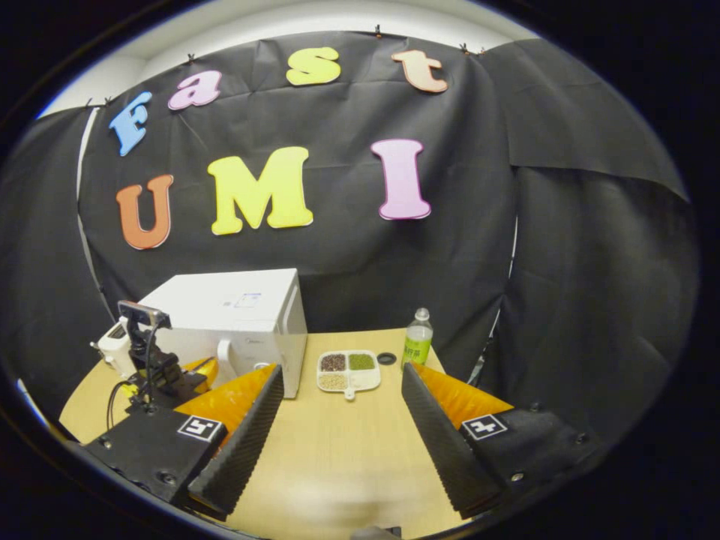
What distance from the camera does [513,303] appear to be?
790 mm

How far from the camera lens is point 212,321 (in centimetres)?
38.4

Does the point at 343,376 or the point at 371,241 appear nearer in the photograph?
the point at 343,376

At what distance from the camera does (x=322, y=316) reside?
2.755 ft

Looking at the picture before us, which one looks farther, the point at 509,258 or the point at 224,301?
the point at 509,258

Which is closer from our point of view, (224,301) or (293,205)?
(224,301)

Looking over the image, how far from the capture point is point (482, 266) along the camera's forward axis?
31.71 inches

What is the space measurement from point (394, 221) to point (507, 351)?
0.747 m

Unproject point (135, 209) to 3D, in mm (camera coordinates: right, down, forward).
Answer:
(-877, -288, 605)

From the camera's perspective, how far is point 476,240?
2.543 ft

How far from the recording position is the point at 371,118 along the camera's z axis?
637 millimetres

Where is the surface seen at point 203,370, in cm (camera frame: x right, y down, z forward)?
(-26.4, 19.7, 31.3)

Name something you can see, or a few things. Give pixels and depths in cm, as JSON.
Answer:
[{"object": "oven", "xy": [242, 318], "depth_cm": 40.2}, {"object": "green-labelled bottle", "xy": [418, 339], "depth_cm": 48.2}]

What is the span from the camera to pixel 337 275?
0.796 meters

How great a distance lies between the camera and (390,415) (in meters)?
0.424

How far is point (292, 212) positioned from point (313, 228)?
0.090 meters

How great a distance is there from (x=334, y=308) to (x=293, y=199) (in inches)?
17.50

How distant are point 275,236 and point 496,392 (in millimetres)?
1180
